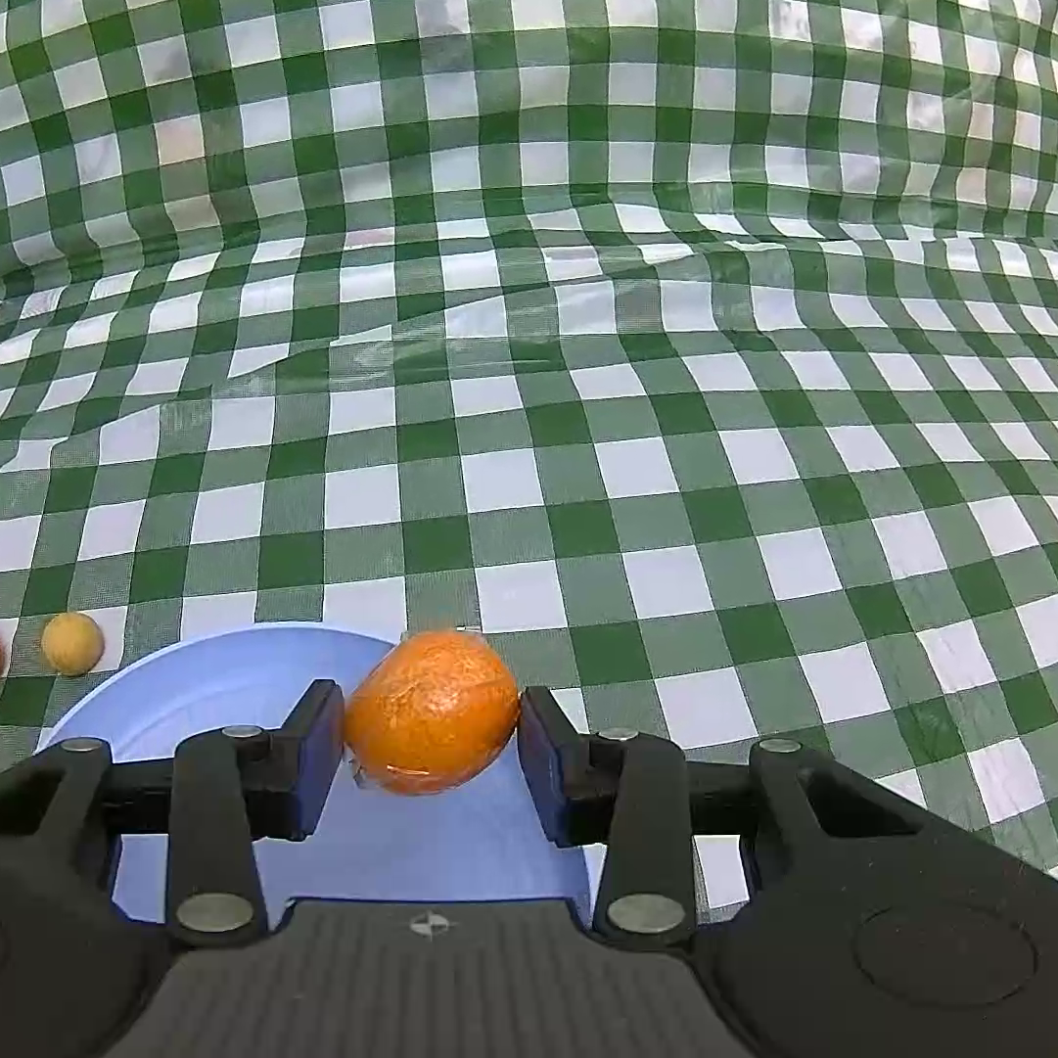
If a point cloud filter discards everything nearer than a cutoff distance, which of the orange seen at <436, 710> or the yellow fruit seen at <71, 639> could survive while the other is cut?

The yellow fruit

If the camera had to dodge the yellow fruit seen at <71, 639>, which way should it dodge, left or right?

Right

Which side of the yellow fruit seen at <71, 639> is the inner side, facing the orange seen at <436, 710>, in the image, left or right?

Right

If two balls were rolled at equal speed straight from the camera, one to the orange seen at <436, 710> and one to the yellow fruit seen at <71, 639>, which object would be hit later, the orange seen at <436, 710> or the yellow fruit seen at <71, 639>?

The yellow fruit

